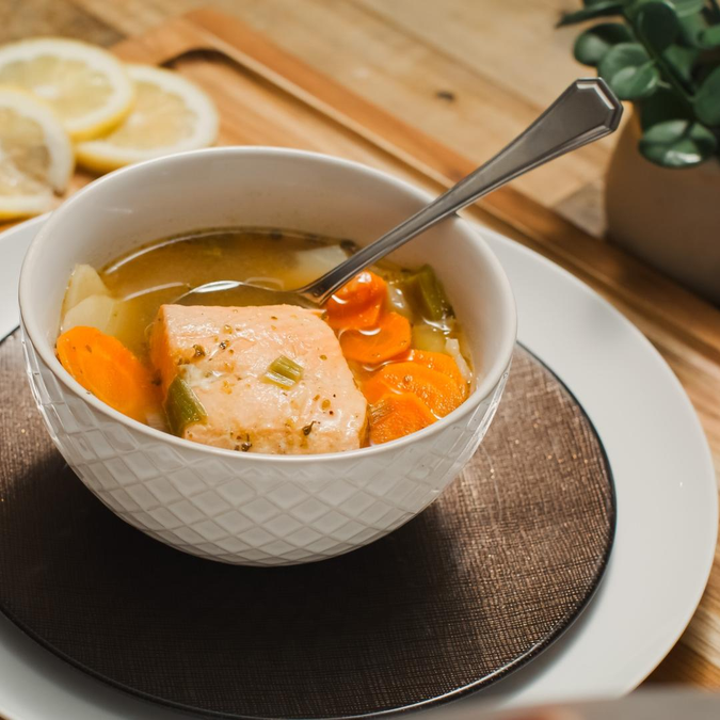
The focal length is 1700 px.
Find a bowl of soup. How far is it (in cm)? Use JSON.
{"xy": [260, 370], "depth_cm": 46.8}
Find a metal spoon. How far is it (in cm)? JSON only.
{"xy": [509, 163], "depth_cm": 51.0}
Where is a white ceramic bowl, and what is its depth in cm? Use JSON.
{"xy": [253, 482], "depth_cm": 42.7}
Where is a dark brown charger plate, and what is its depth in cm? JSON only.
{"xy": [287, 616], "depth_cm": 46.5}
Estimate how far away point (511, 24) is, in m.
0.90
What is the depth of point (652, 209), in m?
0.66
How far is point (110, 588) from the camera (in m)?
0.47
